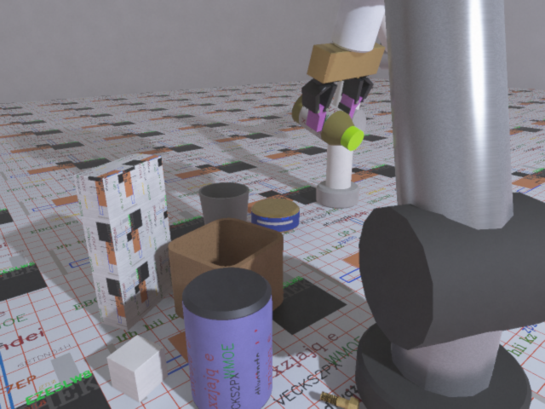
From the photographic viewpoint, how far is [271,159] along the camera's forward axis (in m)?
1.14

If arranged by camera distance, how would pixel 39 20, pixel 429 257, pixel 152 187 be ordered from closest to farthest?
1. pixel 429 257
2. pixel 152 187
3. pixel 39 20

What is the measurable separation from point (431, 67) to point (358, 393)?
0.28 m

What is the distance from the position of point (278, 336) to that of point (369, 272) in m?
0.15

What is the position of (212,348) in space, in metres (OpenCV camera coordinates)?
(-0.047, 0.112, 0.317)

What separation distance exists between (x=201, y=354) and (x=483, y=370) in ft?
0.73

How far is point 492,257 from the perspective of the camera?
276mm

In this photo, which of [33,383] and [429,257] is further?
[33,383]

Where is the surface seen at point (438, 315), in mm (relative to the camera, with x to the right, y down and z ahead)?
(108, 73, 267)

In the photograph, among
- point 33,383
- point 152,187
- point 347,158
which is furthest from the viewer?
point 347,158

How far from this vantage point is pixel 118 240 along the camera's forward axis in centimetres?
42.3

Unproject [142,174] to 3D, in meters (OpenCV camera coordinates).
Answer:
(-0.142, -0.033, 0.445)

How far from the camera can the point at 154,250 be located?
48.3 cm

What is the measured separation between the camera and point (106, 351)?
0.43 meters

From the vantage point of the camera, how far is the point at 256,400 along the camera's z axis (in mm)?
346

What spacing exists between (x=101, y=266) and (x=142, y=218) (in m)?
0.07

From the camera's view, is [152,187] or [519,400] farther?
[152,187]

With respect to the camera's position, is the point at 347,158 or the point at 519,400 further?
the point at 347,158

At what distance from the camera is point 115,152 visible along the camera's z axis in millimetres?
1230

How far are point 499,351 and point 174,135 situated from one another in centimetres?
127.9

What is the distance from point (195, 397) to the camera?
353mm

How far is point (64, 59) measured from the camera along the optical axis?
2434mm

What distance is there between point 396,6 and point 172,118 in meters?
1.59
